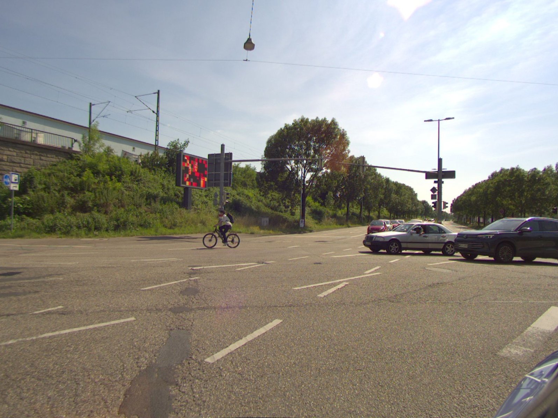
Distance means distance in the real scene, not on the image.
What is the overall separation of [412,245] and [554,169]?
44963mm

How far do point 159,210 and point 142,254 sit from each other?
1404 centimetres

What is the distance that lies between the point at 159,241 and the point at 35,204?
28.9 ft

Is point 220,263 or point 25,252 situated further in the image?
point 25,252

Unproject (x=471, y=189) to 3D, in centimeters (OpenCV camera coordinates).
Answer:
(4168, -419, 7792)

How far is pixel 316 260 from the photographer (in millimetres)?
11228

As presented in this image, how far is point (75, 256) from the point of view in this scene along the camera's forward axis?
1157 cm

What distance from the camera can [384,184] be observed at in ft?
242

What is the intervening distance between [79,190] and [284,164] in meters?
21.4

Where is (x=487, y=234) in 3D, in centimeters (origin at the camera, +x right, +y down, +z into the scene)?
(736, 87, 1275)

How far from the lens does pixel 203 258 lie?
37.3ft

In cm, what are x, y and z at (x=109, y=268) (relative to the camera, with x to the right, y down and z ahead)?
(-438, 148, 873)

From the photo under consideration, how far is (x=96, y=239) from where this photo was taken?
1936cm

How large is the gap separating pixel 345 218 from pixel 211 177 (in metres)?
53.3

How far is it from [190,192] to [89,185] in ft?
34.8

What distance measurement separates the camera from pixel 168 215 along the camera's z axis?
2627cm

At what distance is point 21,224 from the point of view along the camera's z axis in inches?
752

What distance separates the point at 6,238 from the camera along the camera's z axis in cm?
1795

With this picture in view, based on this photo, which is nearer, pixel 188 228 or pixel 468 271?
pixel 468 271

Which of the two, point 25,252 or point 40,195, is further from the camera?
point 40,195

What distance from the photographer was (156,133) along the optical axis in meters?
35.7

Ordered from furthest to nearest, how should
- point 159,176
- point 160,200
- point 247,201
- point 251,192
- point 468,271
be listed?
point 251,192
point 247,201
point 159,176
point 160,200
point 468,271

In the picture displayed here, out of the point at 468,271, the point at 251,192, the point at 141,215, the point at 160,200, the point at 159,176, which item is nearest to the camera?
the point at 468,271
